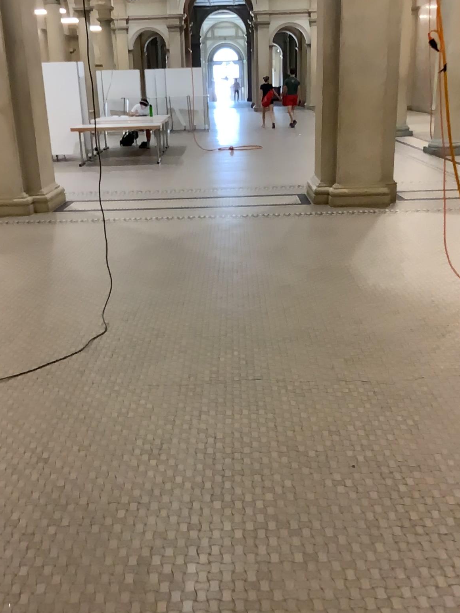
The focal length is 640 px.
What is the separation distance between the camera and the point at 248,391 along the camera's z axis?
127 inches

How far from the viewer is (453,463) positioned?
8.48ft

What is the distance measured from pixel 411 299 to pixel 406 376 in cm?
114

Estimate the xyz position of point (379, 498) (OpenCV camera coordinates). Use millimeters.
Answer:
(552, 709, 2400)

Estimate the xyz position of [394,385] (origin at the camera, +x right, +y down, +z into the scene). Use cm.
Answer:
(82, 40, 323)

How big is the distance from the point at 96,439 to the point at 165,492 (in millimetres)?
519

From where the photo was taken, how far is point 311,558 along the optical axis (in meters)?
2.12

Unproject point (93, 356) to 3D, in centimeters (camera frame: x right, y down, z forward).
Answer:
(-78, 28, 367)

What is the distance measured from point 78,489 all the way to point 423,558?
128cm

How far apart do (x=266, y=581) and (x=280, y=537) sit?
204 mm

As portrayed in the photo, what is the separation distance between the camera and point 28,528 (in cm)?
230

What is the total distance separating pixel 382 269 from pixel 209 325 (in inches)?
63.6

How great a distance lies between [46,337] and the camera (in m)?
3.94

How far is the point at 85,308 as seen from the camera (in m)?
4.38

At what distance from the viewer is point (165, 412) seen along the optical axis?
3.05 meters

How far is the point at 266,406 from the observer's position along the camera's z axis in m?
3.08

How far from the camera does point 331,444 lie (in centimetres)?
275
